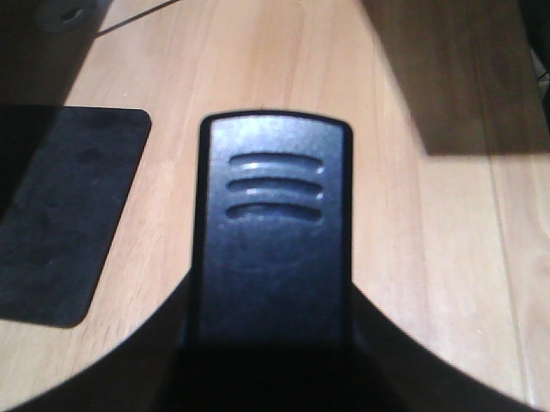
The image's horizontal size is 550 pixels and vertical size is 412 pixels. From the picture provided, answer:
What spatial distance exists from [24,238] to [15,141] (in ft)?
0.328

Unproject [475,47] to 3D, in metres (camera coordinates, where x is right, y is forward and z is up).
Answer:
(0.166, 0.335, 0.113)

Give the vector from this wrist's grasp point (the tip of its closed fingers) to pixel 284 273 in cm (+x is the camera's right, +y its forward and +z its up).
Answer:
(0.4, -4.3, 1.5)

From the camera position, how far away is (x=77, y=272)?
0.985 ft

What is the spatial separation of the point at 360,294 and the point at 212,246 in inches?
1.47

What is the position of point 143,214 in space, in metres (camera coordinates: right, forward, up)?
(-0.090, 0.318, -0.018)

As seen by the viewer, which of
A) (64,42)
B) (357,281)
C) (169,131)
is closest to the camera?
(357,281)

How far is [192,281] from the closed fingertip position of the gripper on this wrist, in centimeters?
4.4

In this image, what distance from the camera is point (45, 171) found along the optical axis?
34.9cm

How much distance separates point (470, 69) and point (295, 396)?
32.7 cm

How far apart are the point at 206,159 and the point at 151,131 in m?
0.288

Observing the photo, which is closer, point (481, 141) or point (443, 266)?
point (443, 266)

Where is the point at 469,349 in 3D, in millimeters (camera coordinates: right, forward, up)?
(113, 235, -87)

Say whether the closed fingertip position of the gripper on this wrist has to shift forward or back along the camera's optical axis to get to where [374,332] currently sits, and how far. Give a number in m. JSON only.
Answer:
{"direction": "back", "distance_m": 0.041}

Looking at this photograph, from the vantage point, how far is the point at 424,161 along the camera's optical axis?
0.966 ft

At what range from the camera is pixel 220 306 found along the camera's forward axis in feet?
0.249

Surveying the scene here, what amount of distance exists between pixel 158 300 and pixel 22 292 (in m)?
0.100

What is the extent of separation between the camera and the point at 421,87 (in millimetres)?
326

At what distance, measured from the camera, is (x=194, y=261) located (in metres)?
0.082

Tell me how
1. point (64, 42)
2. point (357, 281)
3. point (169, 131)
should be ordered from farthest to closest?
point (64, 42) → point (169, 131) → point (357, 281)

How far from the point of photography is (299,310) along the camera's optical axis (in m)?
0.076

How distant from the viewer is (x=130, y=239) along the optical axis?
12.22 inches

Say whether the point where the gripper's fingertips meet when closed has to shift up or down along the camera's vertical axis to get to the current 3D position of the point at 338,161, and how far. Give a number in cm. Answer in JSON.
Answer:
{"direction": "up", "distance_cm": 3.6}

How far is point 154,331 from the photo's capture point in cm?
7.9

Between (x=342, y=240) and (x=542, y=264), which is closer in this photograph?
(x=342, y=240)

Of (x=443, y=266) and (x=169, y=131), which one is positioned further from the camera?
(x=169, y=131)
